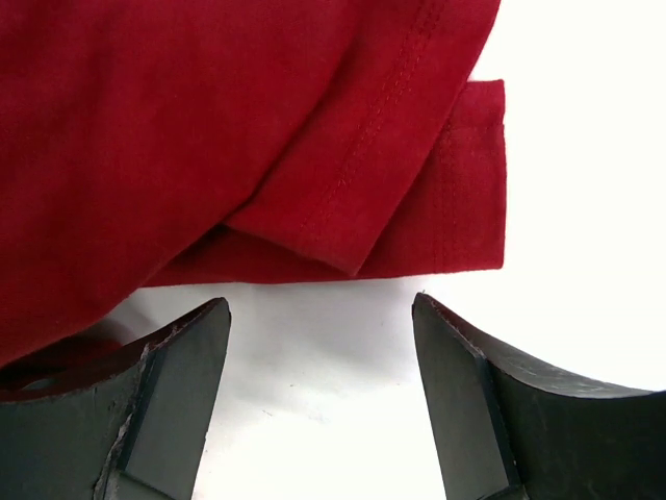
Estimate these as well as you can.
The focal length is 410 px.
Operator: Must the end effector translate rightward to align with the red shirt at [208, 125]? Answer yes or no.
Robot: no
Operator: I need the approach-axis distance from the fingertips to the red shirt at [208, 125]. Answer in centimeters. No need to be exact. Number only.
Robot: 4
